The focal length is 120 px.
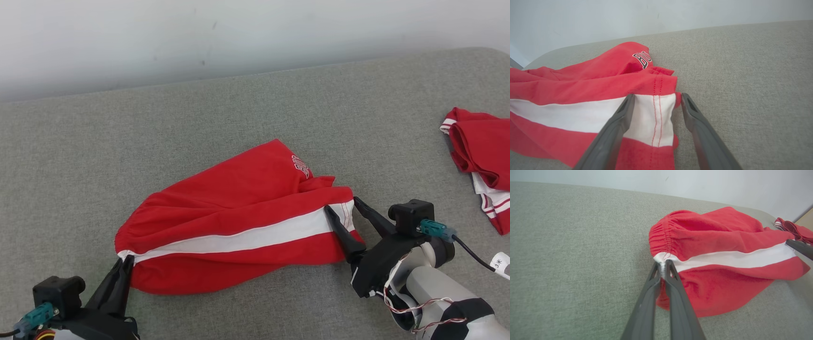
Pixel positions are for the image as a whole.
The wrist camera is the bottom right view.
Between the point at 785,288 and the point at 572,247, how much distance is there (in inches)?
13.31

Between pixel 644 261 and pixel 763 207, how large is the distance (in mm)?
863

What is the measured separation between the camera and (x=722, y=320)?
128 mm

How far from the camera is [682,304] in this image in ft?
0.203

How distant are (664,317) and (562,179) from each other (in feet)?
1.583

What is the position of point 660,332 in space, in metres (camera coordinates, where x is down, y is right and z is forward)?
(0.076, 0.001, 0.106)

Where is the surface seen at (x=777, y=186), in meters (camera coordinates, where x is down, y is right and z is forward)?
(-0.340, 0.617, 0.567)

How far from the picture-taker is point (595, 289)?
11.3cm

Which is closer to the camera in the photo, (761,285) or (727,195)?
(761,285)

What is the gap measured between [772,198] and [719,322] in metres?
0.855

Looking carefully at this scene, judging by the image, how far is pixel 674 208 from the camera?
25.9 cm

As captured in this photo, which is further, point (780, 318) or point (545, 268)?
point (780, 318)

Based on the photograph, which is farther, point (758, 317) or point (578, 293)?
point (758, 317)

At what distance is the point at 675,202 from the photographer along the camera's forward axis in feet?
0.941

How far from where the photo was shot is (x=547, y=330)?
0.086m

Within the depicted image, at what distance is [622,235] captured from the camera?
16.5 centimetres

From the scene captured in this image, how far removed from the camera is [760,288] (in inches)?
6.67
